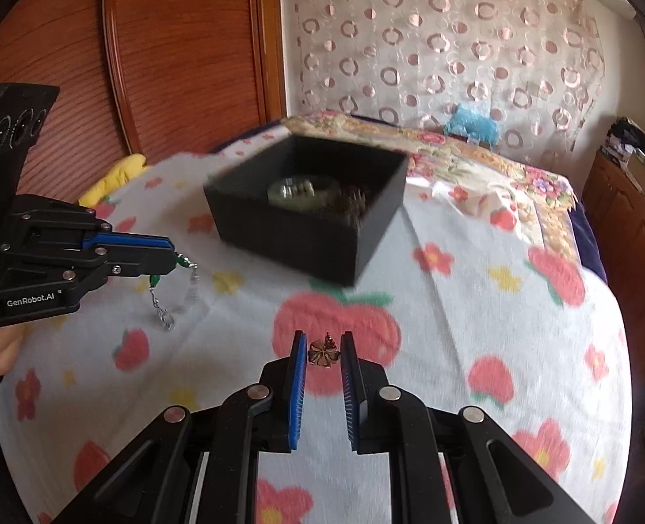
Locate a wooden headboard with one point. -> (169, 64)
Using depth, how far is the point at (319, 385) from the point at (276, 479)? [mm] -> Approximately 59 mm.
